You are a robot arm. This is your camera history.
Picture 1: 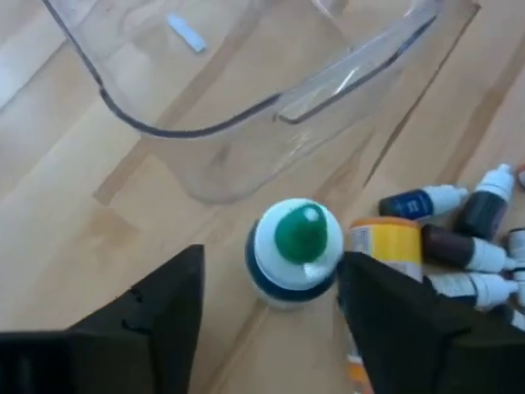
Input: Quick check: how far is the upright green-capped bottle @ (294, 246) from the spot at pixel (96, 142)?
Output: 168 millimetres
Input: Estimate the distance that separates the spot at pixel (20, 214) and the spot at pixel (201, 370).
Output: 141 millimetres
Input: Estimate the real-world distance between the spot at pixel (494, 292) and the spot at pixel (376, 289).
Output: 140 millimetres
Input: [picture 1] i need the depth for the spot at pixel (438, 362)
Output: 63 millimetres
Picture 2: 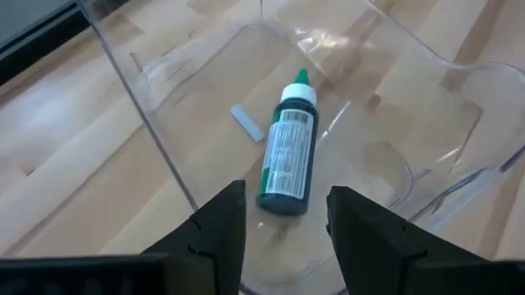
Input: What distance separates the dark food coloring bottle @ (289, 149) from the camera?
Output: 211 millimetres
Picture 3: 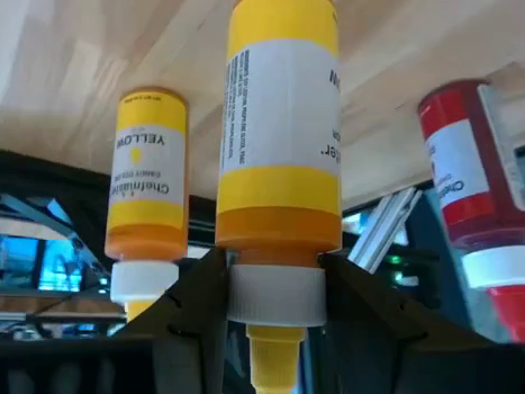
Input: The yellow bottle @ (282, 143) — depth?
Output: 94 millimetres
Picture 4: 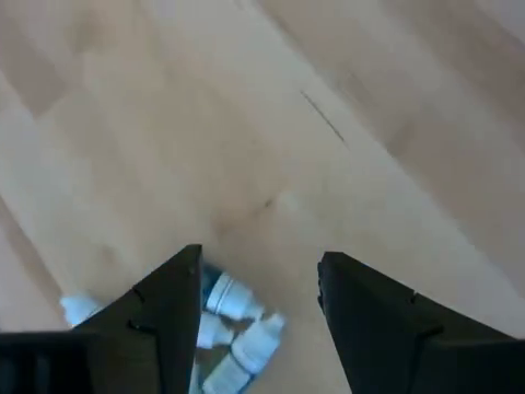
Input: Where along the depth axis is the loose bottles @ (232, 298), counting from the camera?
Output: 170 millimetres
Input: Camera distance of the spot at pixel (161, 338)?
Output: 60 millimetres
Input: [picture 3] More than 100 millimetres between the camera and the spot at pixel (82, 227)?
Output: yes
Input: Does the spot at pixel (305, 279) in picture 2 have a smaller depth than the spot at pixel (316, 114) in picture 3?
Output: no
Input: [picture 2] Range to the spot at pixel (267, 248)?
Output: 210 millimetres
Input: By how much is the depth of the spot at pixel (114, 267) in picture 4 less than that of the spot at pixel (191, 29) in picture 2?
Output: 116 millimetres
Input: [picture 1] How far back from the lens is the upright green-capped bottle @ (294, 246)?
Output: 109 millimetres
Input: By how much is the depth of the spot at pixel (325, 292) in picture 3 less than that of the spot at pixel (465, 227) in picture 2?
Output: 123 millimetres
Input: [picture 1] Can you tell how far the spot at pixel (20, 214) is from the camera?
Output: 204 millimetres
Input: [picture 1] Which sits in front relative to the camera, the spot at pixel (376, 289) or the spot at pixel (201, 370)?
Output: the spot at pixel (376, 289)
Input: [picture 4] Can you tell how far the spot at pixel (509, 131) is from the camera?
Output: 176 millimetres
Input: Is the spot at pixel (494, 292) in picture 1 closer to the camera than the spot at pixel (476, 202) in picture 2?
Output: yes
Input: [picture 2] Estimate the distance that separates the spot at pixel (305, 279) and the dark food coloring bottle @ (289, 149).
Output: 87 millimetres
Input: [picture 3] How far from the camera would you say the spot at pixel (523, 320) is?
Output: 151 millimetres
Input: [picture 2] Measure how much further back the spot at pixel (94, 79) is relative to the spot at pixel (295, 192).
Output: 75 millimetres
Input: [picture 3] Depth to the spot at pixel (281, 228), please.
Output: 89 millimetres
